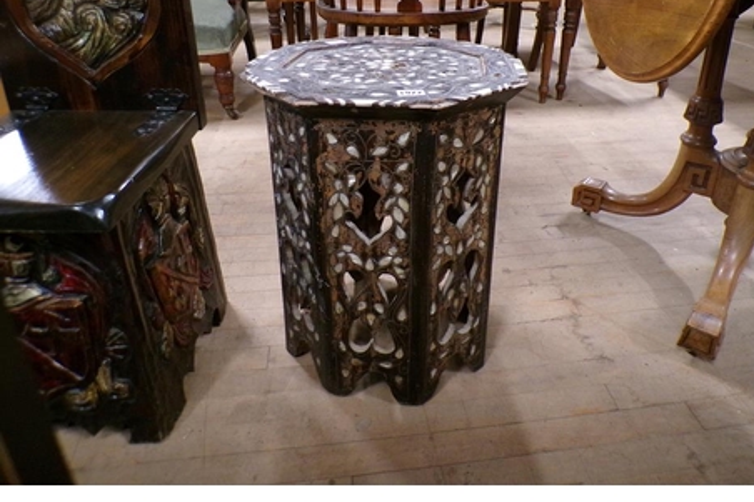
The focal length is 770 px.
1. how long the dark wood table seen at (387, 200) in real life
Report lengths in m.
0.541
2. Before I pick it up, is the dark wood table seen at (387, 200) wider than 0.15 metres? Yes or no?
Yes.
